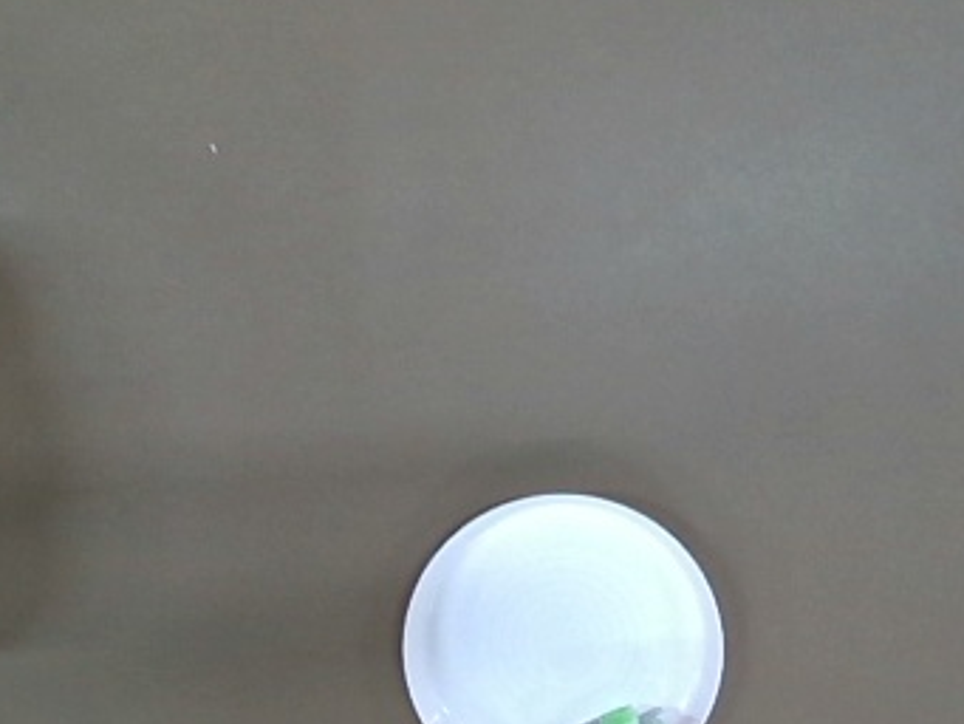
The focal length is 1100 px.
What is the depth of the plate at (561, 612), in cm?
63.5
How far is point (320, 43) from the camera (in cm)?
61.1
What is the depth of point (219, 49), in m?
0.613
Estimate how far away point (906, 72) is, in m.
0.606
